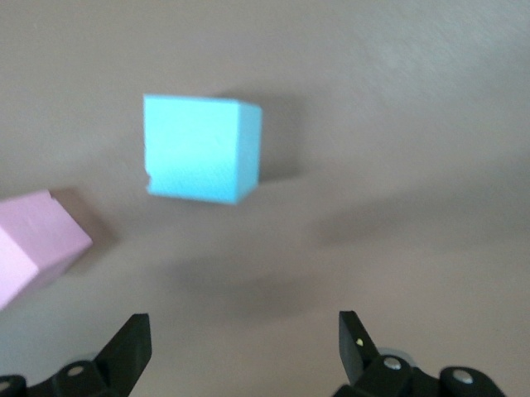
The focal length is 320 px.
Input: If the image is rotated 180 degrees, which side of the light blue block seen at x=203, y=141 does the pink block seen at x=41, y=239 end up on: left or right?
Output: right
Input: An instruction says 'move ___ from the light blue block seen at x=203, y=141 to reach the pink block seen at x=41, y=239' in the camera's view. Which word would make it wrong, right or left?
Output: right
